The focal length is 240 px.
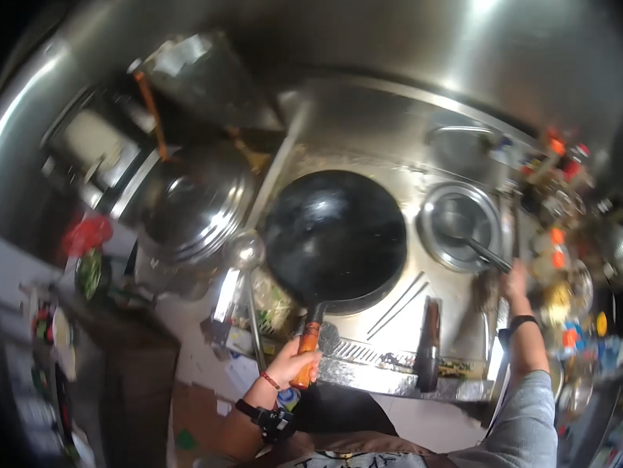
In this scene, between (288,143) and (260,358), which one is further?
(288,143)

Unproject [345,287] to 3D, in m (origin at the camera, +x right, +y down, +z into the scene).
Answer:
(0.086, 0.139, 0.608)

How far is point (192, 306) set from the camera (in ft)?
4.483

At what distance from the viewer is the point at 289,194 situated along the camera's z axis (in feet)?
2.123

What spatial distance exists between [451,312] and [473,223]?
0.319 metres

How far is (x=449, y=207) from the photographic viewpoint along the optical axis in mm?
716

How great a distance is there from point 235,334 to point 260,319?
0.290ft

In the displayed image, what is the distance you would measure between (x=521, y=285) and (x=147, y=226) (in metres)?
1.273

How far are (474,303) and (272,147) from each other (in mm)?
1050

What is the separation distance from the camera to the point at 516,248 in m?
0.573

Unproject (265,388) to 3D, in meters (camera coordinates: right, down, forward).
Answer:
(-0.089, 0.274, 0.361)

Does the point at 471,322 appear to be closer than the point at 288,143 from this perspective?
Yes

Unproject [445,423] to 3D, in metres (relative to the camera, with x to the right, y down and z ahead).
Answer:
(0.549, 0.813, 0.661)

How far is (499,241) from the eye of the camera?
0.625 metres

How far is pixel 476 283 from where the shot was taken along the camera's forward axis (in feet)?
2.015

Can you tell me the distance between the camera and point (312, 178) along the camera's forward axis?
65.9 cm

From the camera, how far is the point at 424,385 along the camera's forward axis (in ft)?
1.602

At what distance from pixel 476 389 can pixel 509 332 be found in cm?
27.6

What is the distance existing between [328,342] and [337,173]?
1.531ft

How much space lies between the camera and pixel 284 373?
0.390 m
